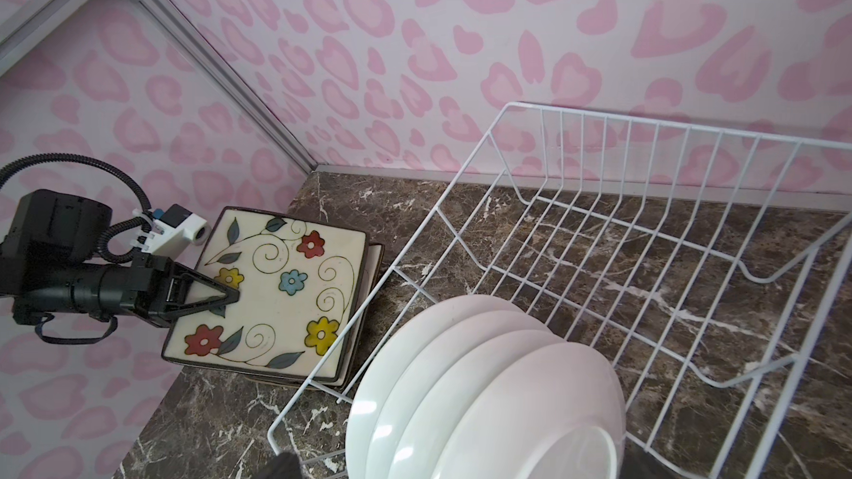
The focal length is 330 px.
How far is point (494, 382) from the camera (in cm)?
19.9
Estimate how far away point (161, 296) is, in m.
0.394
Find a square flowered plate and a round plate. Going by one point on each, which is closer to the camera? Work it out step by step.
Square flowered plate: at (292, 263), depth ≈ 46.8 cm
Round plate: at (466, 379), depth ≈ 20.5 cm
Depths: 20.5 < 46.8
Closer to the camera: round plate
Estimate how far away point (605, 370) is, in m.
0.230
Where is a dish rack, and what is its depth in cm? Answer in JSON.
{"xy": [625, 249], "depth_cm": 39.3}
